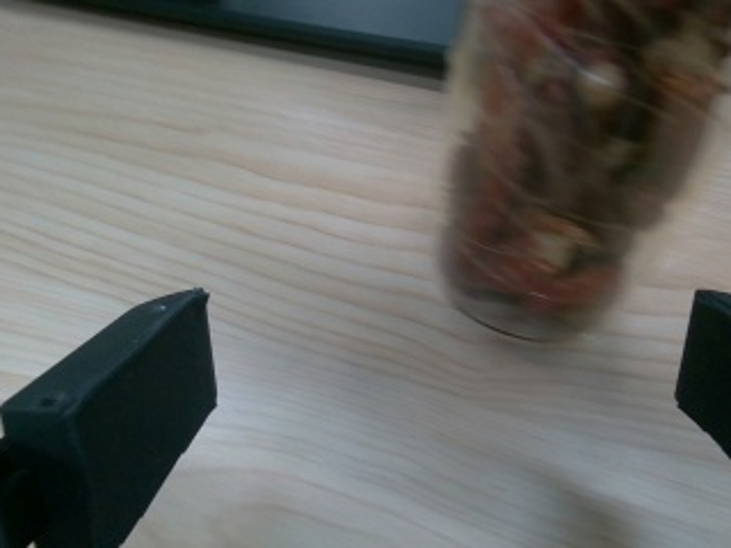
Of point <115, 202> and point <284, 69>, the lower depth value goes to point <115, 202>.
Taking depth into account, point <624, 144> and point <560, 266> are 3 centimetres apart.
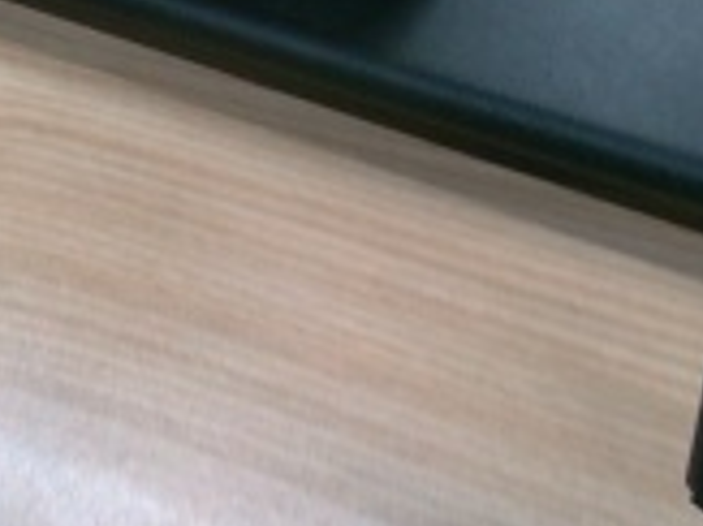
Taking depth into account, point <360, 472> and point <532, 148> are 6 centimetres apart.
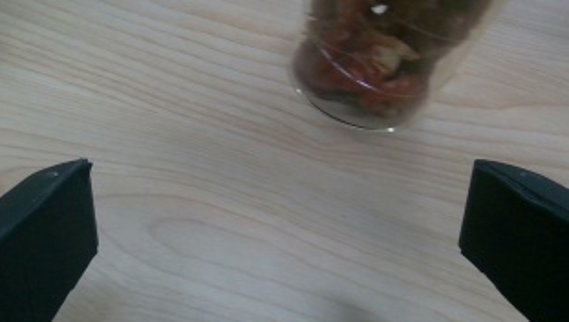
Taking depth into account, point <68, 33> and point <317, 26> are 10 centimetres apart.
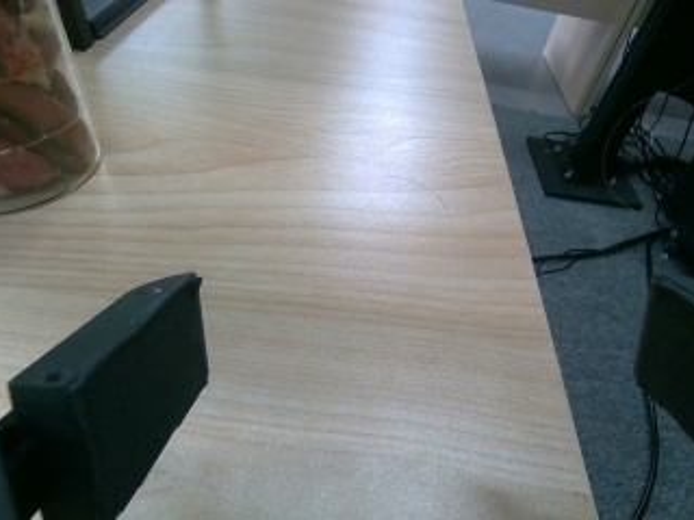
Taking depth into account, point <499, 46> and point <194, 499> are 230 centimetres apart.
